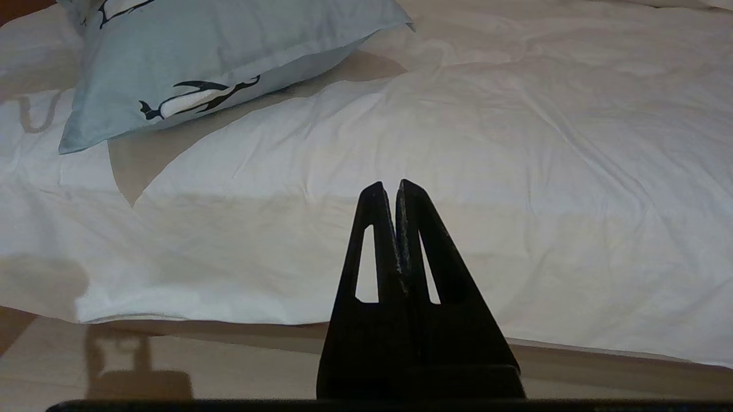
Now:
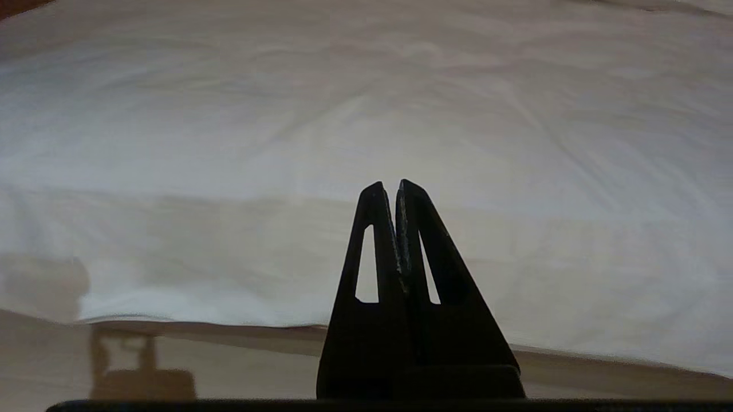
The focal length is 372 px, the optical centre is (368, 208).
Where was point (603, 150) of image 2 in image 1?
[615, 145]
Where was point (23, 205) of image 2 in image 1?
[38, 205]
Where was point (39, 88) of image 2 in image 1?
[52, 89]
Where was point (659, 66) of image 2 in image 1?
[668, 61]
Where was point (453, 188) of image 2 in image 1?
[466, 184]
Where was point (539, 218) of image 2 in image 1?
[553, 213]
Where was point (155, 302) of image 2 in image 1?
[167, 301]
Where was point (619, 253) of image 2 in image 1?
[633, 247]
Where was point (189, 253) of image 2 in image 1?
[202, 251]
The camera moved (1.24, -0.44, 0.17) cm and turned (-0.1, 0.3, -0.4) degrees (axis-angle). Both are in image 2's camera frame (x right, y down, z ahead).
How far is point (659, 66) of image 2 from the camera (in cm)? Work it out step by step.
Match in image 1: (668, 61)
Lens distortion: small
With the camera's turn undone = (668, 61) rotated by (0.1, -0.3, 0.4) degrees = (666, 63)
Shift in x = 666 - 659 = 7 px, too small to triangulate
Estimated depth ≈ 53.8 cm
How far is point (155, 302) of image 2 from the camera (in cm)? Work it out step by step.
Match in image 1: (167, 301)
Lens distortion: small
With the camera's turn undone = (167, 301) rotated by (0.1, -0.3, 0.4) degrees = (164, 299)
Shift in x = 164 - 155 = 9 px, too small to triangulate
Estimated depth ≈ 53.2 cm
